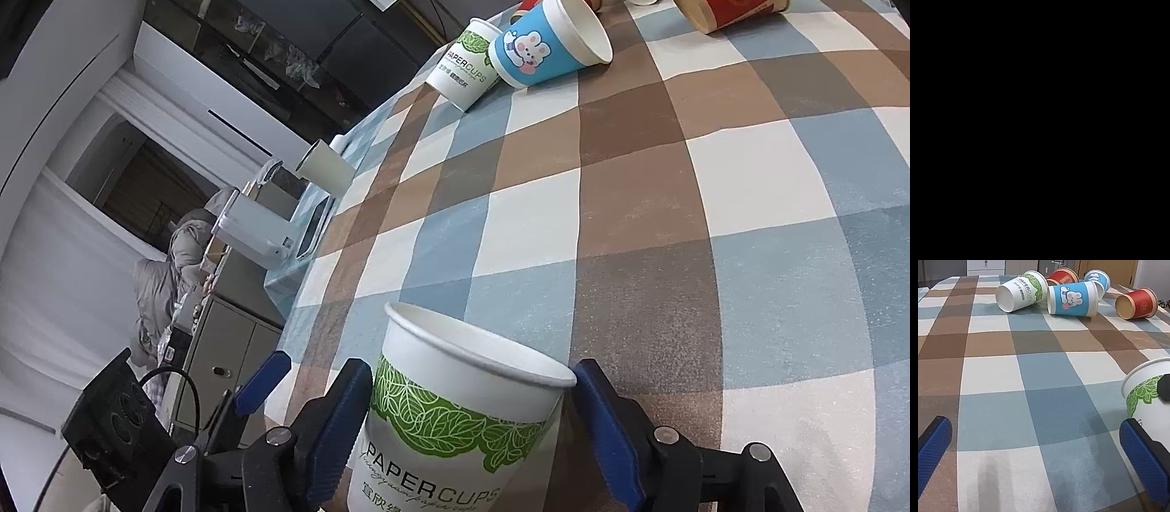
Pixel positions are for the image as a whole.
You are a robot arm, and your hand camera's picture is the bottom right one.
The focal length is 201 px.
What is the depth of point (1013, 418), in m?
0.17
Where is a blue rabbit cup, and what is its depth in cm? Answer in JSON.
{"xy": [1073, 298], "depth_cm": 33.7}
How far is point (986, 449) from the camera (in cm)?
14.4
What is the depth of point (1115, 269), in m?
2.36
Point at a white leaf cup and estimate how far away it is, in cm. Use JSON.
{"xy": [1019, 290], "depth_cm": 34.0}
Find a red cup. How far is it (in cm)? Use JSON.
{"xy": [1137, 303], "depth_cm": 37.0}
